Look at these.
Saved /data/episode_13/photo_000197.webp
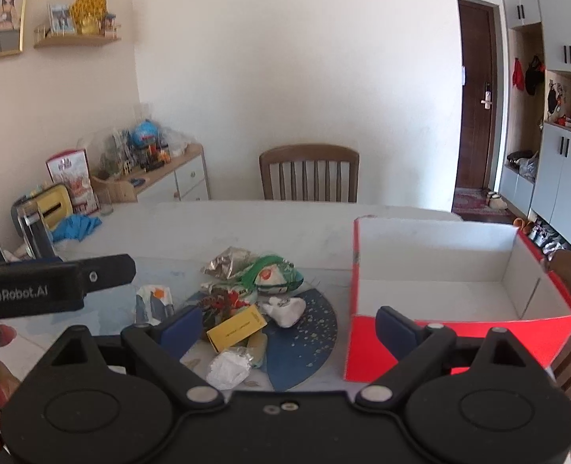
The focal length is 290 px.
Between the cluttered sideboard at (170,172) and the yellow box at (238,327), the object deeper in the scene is the cluttered sideboard.
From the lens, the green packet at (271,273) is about 17.3 inches away.
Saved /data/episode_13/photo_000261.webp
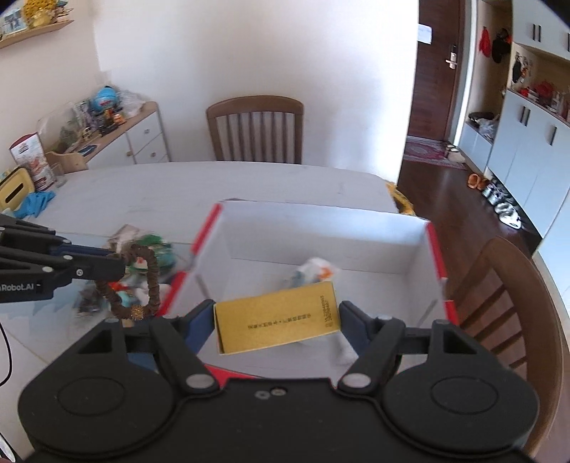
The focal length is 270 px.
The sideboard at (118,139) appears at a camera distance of 36.6 inches.
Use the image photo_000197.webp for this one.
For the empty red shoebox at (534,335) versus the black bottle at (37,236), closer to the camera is the empty red shoebox.
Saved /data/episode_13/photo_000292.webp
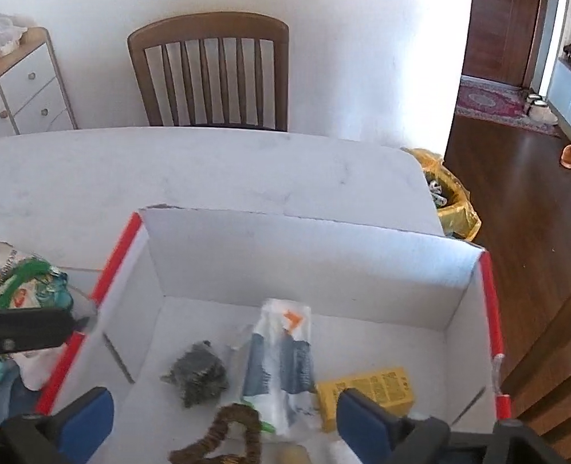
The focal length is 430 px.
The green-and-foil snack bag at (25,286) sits 14.2 inches from the camera.
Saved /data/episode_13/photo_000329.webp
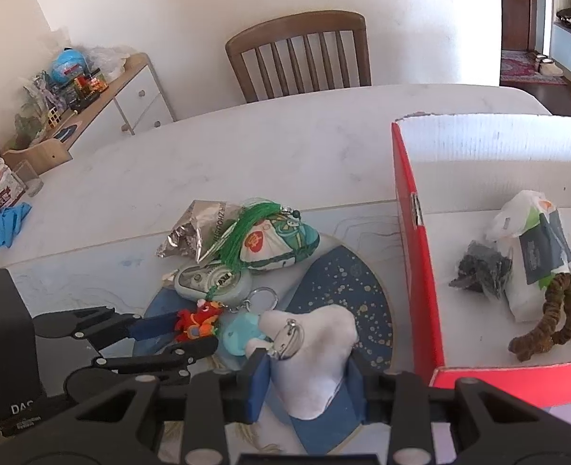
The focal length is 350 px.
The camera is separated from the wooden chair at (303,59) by 43.8 inches.
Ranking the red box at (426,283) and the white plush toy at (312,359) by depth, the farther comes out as the red box.
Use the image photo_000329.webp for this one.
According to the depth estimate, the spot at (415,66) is 44.8 inches from the camera.
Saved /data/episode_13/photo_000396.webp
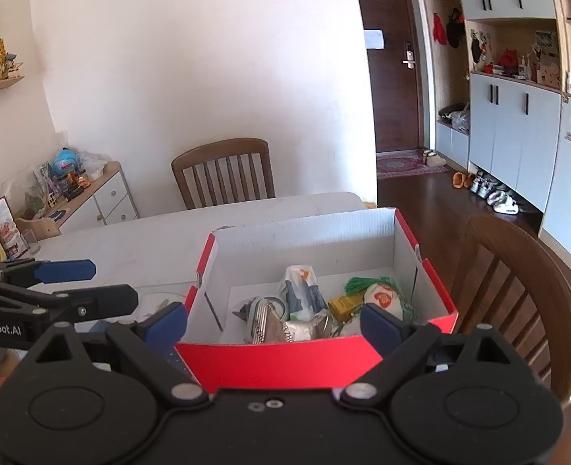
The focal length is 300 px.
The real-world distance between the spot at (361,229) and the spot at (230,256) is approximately 8.1 inches.
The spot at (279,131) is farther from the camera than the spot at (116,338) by 49.3 inches.
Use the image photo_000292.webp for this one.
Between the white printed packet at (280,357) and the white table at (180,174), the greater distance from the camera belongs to the white table.
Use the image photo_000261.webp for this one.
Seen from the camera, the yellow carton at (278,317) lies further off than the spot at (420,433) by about 3.7 inches.
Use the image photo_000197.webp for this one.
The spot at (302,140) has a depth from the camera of 53.4 inches.
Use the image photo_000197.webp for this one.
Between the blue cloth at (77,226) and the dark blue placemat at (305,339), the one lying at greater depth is the blue cloth.
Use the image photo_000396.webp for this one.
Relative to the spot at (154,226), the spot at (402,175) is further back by 71.9 inches.
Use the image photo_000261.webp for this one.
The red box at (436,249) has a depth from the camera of 10.6 inches.
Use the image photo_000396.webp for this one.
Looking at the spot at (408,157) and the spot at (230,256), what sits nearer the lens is the spot at (230,256).
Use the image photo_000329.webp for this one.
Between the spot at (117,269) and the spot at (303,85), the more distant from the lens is the spot at (303,85).
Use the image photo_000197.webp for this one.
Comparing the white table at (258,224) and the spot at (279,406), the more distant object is the white table at (258,224).
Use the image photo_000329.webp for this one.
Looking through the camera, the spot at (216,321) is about 11.8 inches away.
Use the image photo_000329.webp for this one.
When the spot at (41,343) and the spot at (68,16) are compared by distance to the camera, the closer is the spot at (41,343).
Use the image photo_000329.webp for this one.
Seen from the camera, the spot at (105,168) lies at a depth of 24.3 inches.
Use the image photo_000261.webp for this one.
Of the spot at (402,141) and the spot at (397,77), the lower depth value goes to the spot at (397,77).
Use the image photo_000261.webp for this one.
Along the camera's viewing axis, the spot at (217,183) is 23.1 inches out.
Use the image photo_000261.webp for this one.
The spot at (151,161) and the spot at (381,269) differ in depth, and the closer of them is the spot at (381,269).
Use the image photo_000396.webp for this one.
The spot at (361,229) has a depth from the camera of 16.9 inches.
